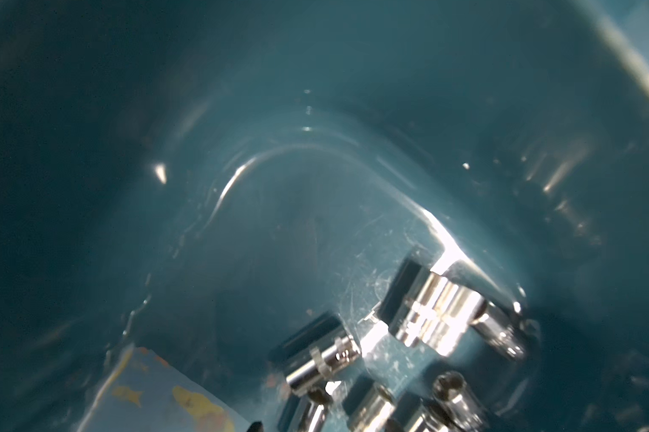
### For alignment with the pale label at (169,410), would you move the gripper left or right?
left

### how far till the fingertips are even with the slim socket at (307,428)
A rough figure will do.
1 cm

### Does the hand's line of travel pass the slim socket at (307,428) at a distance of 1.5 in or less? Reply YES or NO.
YES

